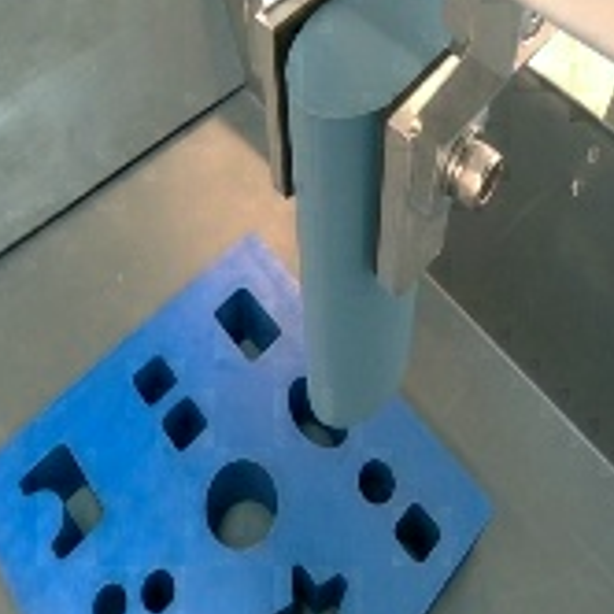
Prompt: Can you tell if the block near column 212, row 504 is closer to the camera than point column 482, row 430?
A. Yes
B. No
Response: A

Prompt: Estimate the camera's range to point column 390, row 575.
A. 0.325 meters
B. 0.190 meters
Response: A

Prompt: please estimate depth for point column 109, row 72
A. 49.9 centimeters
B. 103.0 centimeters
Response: A

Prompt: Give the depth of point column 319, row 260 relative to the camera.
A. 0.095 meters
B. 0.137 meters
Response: B

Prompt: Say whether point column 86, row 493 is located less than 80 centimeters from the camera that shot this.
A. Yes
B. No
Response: A

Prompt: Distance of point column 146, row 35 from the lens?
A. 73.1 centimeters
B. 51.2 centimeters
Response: B

